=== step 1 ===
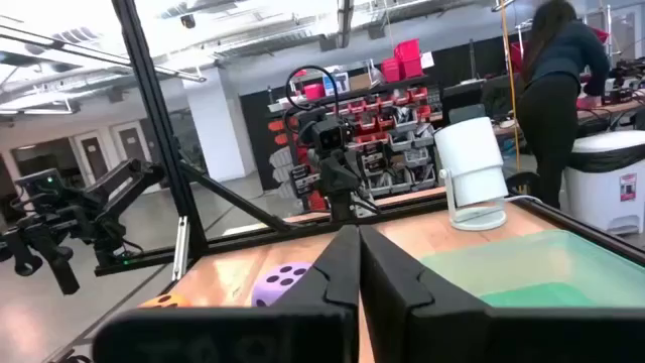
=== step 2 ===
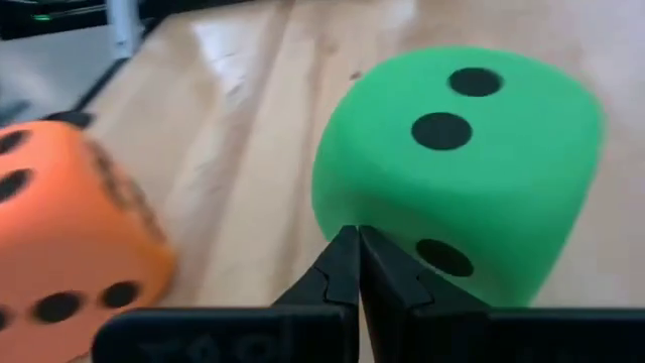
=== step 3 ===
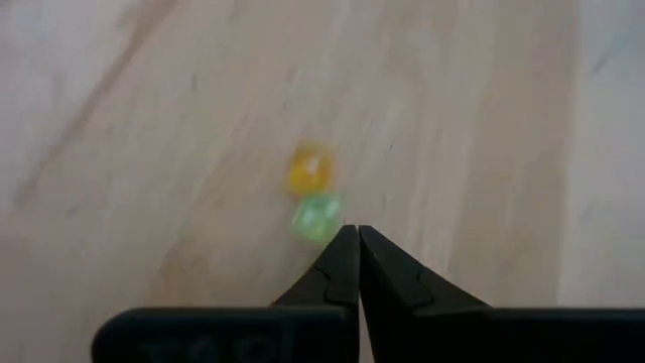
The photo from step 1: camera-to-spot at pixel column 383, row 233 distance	0.69 metres
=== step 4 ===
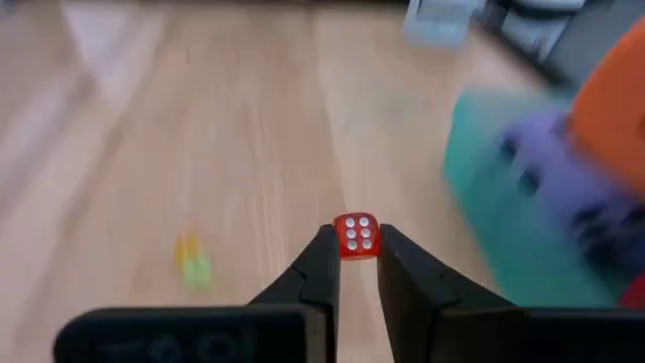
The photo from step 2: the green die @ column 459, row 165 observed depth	0.09 metres
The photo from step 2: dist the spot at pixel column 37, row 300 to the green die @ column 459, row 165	0.16 metres
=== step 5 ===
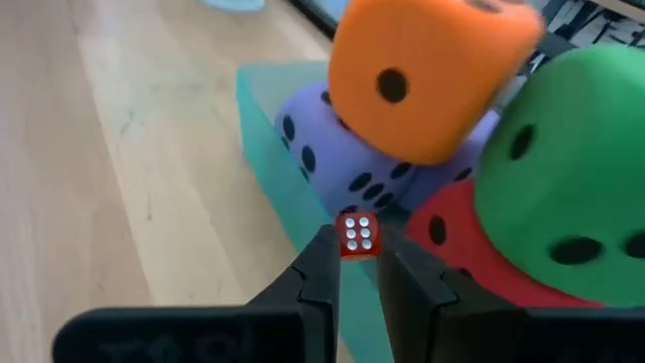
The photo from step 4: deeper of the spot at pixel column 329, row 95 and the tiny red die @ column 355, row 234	the spot at pixel column 329, row 95
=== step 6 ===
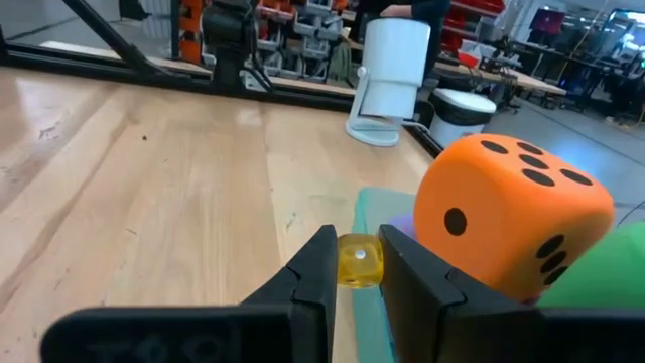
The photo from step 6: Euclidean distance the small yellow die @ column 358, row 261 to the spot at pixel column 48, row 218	0.31 metres
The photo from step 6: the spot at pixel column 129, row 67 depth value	0.57 metres
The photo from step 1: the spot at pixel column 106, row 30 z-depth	3.88 metres
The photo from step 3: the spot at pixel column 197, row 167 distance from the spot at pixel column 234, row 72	0.04 metres
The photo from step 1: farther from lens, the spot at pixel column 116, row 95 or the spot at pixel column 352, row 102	the spot at pixel column 116, row 95
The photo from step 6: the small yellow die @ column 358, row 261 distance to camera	0.10 metres
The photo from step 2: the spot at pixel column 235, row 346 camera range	0.04 metres
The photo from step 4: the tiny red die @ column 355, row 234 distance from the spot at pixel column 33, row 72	0.42 metres
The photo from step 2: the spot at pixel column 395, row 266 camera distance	0.07 metres
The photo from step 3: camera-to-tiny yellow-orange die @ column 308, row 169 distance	0.12 metres
